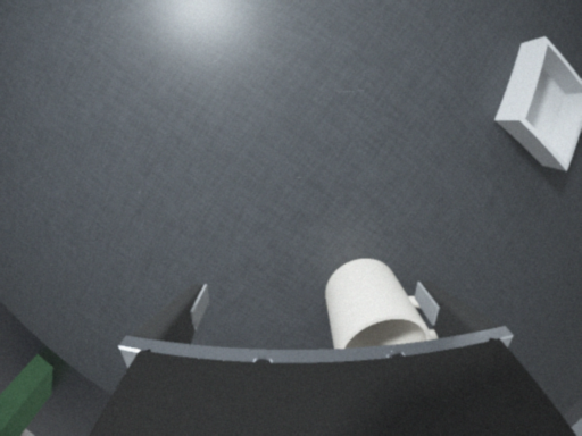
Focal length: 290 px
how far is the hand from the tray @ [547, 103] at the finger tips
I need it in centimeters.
The tray @ [547, 103] is 30.2 centimeters away.
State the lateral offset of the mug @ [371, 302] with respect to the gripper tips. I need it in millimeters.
My estimate is 43 millimeters to the right.
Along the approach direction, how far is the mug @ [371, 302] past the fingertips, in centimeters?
5.5 centimeters more.
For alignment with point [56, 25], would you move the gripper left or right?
Point [56, 25]? left.
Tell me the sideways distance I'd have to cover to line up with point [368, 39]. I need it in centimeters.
5.2 centimeters to the right.
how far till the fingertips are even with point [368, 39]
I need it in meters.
0.122 meters forward.
